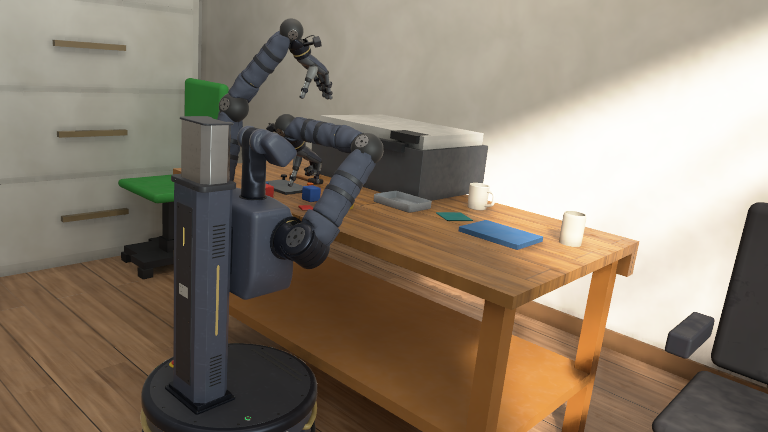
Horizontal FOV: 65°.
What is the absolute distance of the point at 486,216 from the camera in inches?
86.32

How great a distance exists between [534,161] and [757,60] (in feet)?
3.501

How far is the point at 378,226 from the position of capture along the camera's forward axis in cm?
193.4

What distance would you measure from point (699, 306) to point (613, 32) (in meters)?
1.296

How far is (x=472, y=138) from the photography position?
2.486 metres

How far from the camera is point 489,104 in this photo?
10.736ft

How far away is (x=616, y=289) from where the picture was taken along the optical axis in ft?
9.617

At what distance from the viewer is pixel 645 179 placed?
9.092 feet

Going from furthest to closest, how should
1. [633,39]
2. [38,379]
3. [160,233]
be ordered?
[160,233]
[633,39]
[38,379]

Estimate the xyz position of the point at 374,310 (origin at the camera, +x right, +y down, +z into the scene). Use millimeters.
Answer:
(-39, 390, 2496)

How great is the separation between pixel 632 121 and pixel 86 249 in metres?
2.950

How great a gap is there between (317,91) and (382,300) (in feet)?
6.704

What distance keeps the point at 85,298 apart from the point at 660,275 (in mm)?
2744

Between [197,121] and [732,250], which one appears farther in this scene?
[732,250]

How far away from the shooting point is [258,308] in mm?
2409

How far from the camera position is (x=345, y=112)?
13.190ft

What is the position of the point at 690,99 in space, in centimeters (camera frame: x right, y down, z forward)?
(131.8, -50.1, 260.1)

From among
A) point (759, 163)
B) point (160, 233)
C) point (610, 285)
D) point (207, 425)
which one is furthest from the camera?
point (160, 233)

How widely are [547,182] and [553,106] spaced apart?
1.259 feet

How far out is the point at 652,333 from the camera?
2.842 metres

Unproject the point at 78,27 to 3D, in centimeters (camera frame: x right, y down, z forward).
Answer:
(-156.2, -96.4, 309.3)

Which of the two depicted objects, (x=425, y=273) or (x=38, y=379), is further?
(x=38, y=379)

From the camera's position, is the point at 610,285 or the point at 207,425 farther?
the point at 610,285
